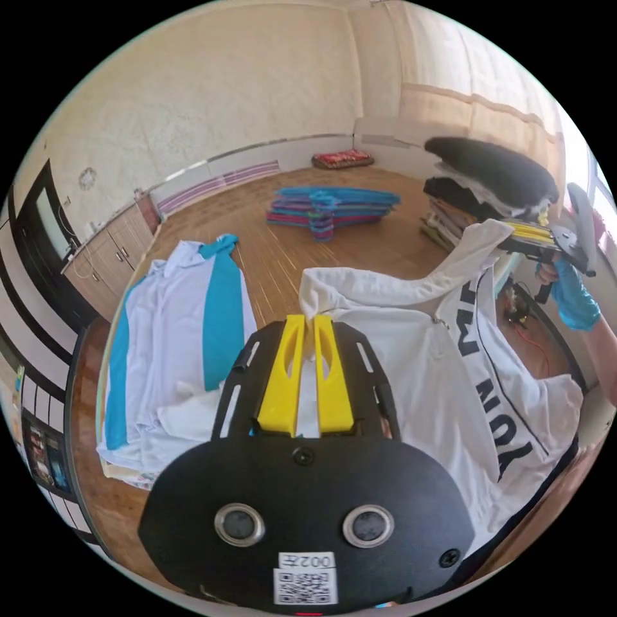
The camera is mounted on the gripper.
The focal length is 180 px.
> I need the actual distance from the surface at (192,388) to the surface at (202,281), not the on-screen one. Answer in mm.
~345 millimeters.
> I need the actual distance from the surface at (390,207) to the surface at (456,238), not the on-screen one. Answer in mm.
~239 millimeters.
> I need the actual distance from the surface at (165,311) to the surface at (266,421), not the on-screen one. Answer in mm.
~539 millimeters.
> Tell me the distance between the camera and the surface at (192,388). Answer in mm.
~243 millimeters.
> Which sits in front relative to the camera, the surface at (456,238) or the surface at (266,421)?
The surface at (266,421).
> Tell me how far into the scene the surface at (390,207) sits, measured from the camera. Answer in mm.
~526 millimeters.
